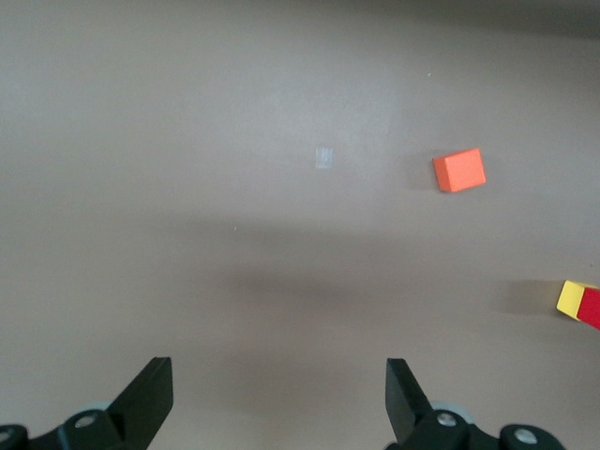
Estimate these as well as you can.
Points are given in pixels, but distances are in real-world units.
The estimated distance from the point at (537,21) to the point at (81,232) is 74.2 cm.
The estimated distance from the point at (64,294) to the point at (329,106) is 51.3 cm.
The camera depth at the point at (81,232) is 56.3 cm.
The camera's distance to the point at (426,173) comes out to 54.6 cm.
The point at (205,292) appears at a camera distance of 57.8 cm.
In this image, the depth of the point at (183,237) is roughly 56.4 cm.
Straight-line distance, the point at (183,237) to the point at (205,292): 9.3 cm.
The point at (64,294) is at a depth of 58.0 cm.
